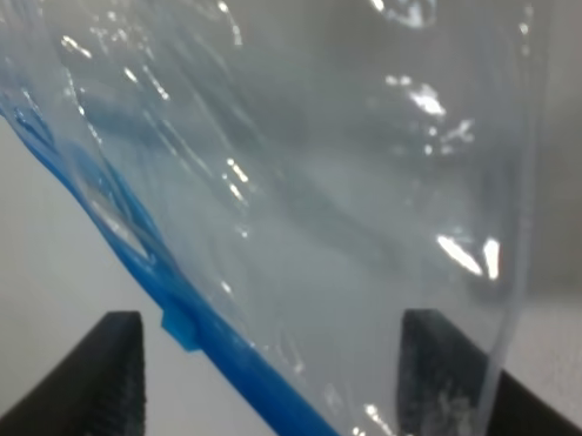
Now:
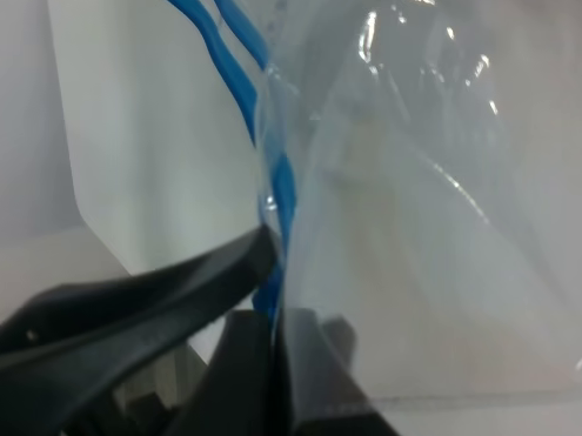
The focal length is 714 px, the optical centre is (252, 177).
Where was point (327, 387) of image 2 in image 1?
on the gripper
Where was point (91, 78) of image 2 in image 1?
out of view
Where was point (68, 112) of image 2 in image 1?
out of view
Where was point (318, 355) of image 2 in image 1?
on the gripper
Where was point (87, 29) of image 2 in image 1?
out of view
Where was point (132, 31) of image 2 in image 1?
out of view
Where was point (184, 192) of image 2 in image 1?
out of view
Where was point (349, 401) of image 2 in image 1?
on the gripper
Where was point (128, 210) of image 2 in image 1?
out of view
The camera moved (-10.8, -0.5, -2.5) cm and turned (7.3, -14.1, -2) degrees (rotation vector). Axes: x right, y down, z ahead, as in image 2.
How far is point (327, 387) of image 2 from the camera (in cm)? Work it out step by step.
In image 1: it moves with the camera, so can't triangulate
Depth ≈ 9.1 cm
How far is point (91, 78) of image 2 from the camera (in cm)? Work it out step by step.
In image 1: out of view, so can't triangulate
Depth ≈ 69.5 cm
